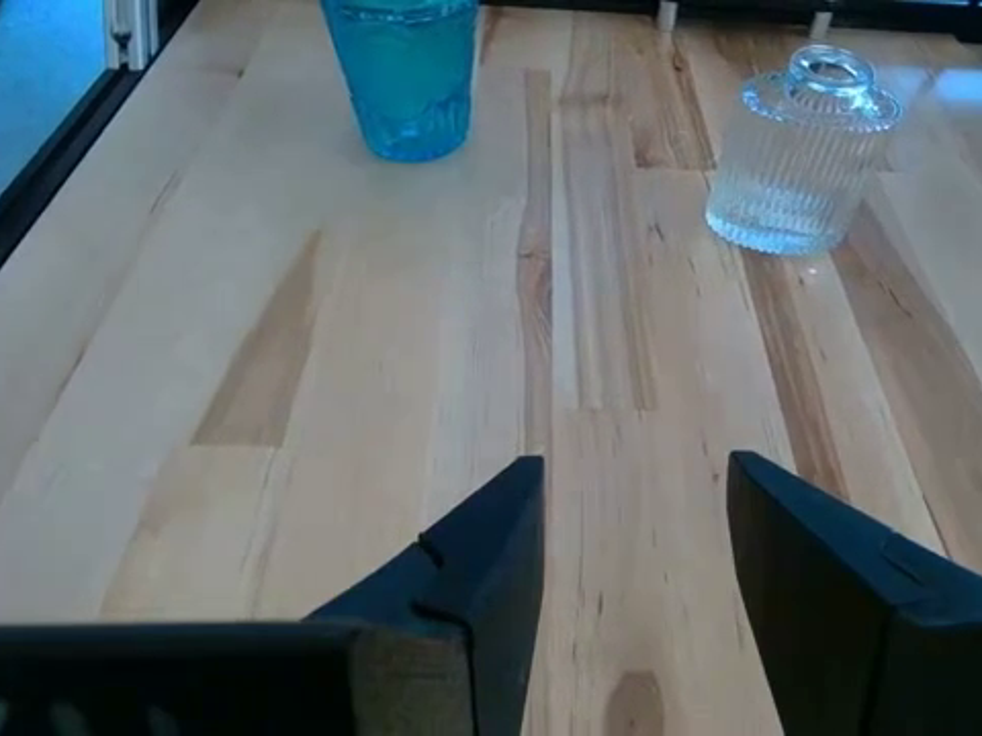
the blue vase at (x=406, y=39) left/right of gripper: left
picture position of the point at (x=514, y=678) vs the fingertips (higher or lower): lower
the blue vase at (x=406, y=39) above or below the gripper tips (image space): above
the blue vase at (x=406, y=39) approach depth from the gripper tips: 22.2 centimetres
